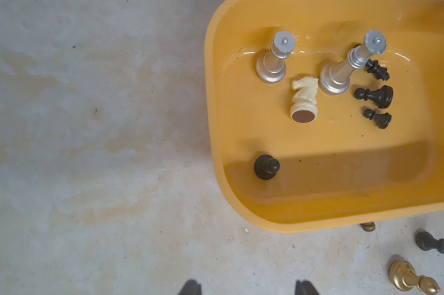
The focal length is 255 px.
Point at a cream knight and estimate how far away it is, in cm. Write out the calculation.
Pixel: (303, 97)
Opposite edges: (303, 122), (305, 76)
Size in the image = sqrt((305 - 303)**2 + (122 - 76)**2) = 46 px
Real size ~ 4.1 cm
Distance from the camera = focal length * real size / size in the image = 255 * 4.1 / 46 = 22.7 cm
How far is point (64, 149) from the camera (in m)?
0.204
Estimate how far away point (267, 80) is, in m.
0.235
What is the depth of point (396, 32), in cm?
24.2
